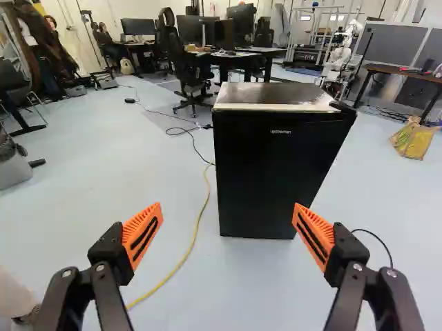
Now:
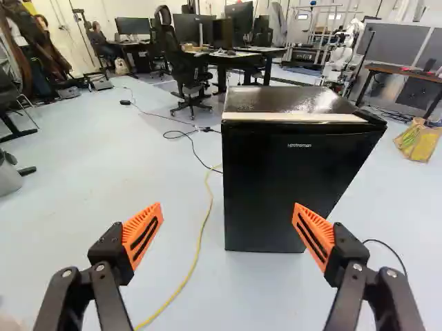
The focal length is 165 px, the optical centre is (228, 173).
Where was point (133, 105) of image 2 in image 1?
[137, 103]
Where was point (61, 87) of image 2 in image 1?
[68, 85]
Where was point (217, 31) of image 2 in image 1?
[219, 32]
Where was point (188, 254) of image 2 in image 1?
[185, 239]
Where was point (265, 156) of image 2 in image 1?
[251, 142]
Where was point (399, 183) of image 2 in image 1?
[392, 179]
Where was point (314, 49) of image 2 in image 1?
[316, 50]
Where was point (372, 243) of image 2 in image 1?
[359, 233]
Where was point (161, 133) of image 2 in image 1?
[163, 130]
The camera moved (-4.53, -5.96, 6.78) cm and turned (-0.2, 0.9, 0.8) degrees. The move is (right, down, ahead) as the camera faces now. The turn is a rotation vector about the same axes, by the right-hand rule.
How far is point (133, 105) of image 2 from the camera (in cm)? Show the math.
Match in image 1: (137, 103)
Lens distortion: small
Corrected for the turn = (137, 103) rotated by (0.2, -0.9, -0.8) degrees = (132, 103)
Shift in y = 103 − 105 = -2 px, too small to triangulate
Depth by eye ≈ 289.4 cm
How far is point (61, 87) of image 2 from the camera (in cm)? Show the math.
Match in image 1: (68, 85)
Lens distortion: too large to triangulate
Depth by eye ≈ 330.6 cm
